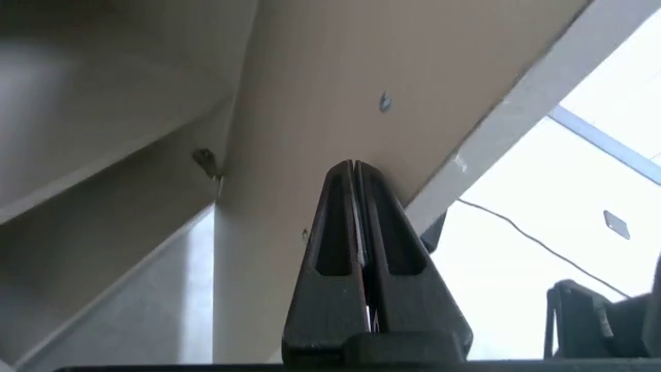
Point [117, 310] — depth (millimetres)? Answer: It's 656mm away.
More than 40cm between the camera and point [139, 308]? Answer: yes
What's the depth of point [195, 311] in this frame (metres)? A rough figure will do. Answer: The depth is 0.72m.
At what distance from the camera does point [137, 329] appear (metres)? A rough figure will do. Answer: 0.66m, roughly.
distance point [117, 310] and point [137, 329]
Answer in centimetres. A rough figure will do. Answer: Just about 5cm.
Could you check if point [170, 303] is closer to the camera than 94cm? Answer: yes
